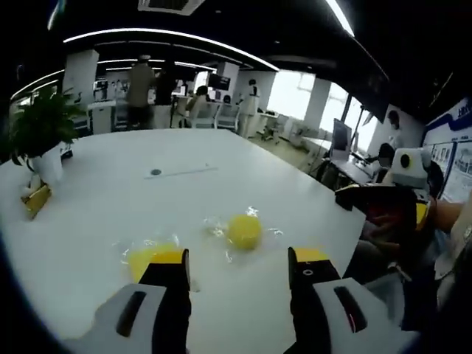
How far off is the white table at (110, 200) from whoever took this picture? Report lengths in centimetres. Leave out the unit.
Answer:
31.7
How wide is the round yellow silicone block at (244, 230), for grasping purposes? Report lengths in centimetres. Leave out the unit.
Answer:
7.3
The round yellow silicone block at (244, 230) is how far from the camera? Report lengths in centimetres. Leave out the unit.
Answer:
31.8
